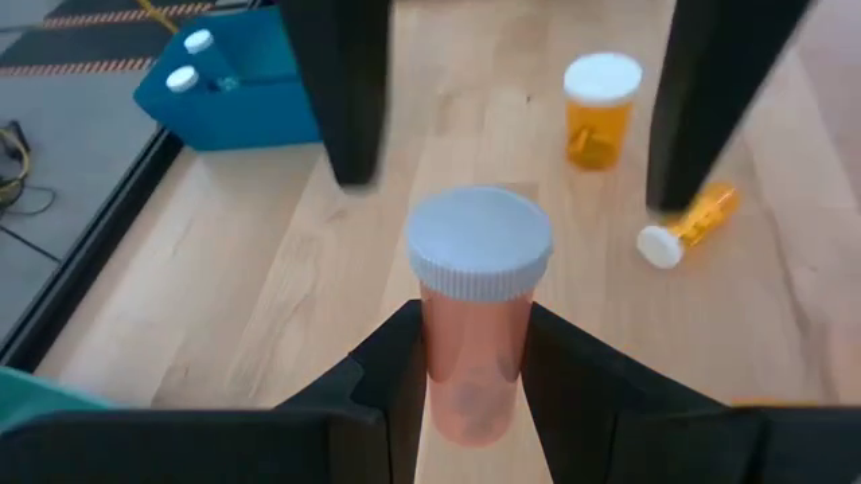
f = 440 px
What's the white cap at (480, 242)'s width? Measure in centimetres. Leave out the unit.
2.5
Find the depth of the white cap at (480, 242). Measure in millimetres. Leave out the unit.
76
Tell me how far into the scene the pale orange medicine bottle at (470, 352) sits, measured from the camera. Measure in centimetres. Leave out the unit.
8.7
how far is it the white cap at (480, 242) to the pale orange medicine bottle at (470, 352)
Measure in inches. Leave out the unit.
1.0
